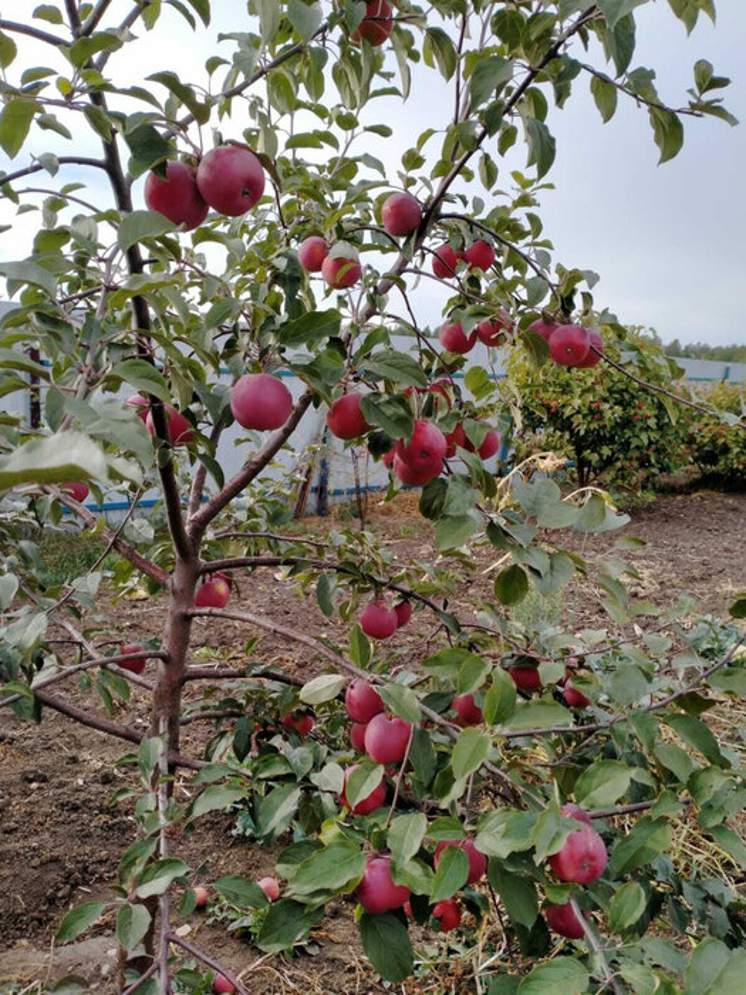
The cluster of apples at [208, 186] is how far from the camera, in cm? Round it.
107
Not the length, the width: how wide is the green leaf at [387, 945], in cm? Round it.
5
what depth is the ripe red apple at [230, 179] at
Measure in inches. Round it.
42
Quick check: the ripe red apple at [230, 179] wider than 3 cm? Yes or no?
yes
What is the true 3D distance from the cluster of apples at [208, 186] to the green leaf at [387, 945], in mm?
792
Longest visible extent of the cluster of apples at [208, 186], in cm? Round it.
13
